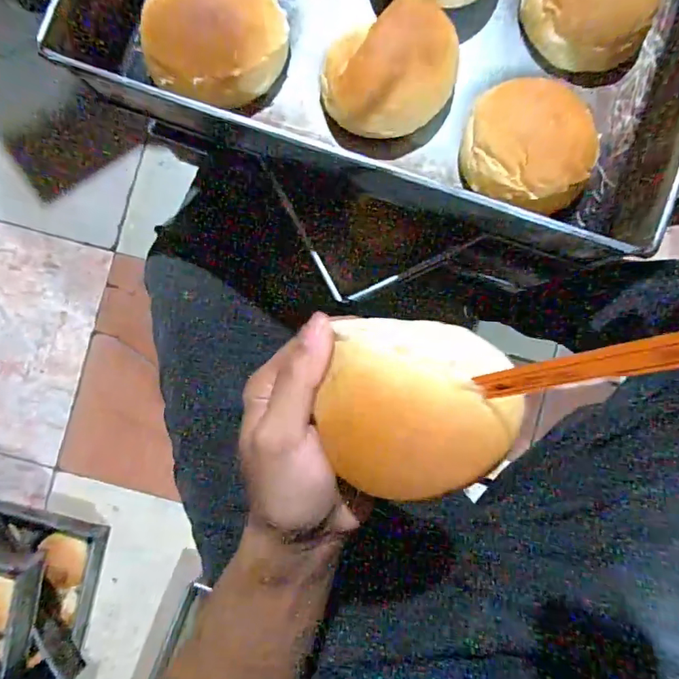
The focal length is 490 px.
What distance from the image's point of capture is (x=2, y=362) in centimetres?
91.4

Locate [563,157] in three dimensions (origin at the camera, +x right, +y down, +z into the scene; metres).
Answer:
(0.153, -0.124, 0.334)

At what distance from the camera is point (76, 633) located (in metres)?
0.856

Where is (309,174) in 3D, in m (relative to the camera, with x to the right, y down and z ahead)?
(-0.023, -0.129, 0.387)

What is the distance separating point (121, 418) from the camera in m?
0.947

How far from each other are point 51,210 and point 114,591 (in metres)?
0.714

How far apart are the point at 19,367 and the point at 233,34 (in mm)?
812

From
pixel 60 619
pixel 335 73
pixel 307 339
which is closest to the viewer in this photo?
pixel 307 339

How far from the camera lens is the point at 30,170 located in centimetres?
91.2

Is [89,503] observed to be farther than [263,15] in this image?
Yes

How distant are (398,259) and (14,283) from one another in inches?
32.84

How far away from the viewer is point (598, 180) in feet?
1.234

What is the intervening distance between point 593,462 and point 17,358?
0.951 meters

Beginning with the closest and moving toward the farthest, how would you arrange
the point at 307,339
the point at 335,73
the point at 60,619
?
the point at 307,339 < the point at 335,73 < the point at 60,619

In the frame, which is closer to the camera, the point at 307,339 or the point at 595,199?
the point at 307,339

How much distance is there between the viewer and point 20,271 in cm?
91.4

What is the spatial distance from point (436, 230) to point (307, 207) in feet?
0.338

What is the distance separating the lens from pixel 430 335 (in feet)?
0.685

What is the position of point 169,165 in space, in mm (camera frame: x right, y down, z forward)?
(-304, -311, 889)

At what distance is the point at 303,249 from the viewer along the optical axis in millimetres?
391

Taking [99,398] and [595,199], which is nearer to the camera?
[595,199]

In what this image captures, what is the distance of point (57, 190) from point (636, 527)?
1016 millimetres

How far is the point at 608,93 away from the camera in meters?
0.380
